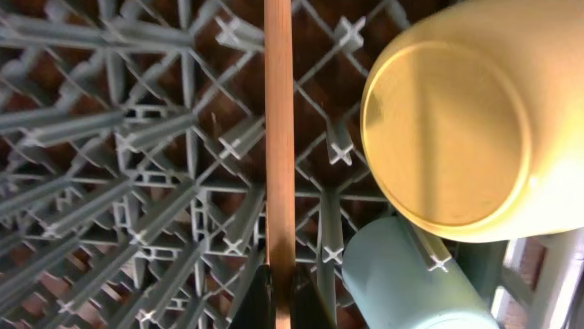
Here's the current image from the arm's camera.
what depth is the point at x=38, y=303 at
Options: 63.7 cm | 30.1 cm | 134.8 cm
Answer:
30.1 cm
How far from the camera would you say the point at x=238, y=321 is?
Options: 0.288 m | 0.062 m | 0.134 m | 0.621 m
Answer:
0.062 m
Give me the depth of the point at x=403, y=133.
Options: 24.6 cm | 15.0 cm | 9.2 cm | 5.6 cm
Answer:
15.0 cm
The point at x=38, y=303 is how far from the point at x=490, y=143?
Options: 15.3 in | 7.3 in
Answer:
15.3 in
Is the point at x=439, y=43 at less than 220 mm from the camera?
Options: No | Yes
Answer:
Yes
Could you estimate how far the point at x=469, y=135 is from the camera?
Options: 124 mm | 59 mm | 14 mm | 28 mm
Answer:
124 mm
